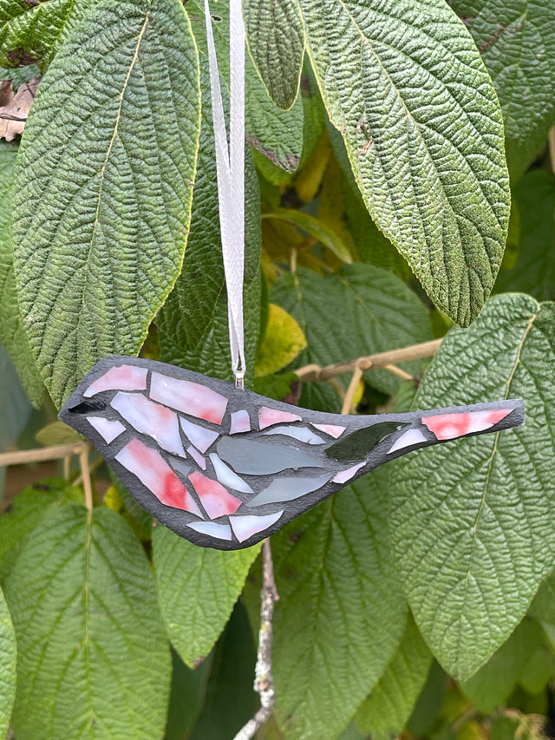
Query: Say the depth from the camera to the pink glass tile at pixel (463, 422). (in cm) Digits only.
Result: 33.4
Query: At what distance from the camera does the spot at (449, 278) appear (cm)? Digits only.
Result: 35.2
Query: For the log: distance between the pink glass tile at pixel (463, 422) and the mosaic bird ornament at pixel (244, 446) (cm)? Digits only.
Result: 7.3
